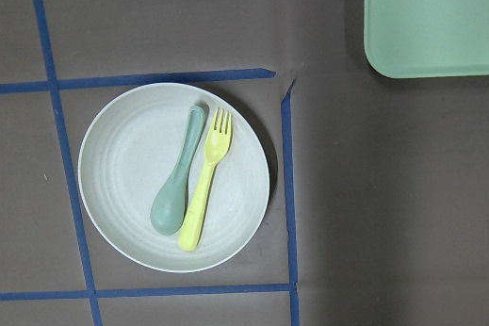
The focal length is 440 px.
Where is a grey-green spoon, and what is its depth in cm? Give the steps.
Location: (167, 214)
Opposite edges: (162, 234), (194, 106)
Size in pixels = sqrt((194 - 162)**2 + (234 - 106)**2) = 132 px
Actual size ~ 14.7 cm
Depth = focal length * actual size / size in pixels = 440 * 14.7 / 132 = 49.0 cm
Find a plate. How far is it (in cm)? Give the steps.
Location: (133, 140)
Opposite edges: (78, 177), (268, 177)
Size in pixels = 268 - 78 = 190 px
Actual size ~ 20.5 cm
Depth = focal length * actual size / size in pixels = 440 * 20.5 / 190 = 47.5 cm
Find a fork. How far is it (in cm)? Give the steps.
Location: (217, 143)
Opposite edges: (187, 250), (226, 111)
Size in pixels = sqrt((226 - 187)**2 + (250 - 111)**2) = 144 px
Actual size ~ 16.1 cm
Depth = focal length * actual size / size in pixels = 440 * 16.1 / 144 = 49.2 cm
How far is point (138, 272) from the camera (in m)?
0.52
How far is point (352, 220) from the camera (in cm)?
49.0
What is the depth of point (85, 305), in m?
0.53
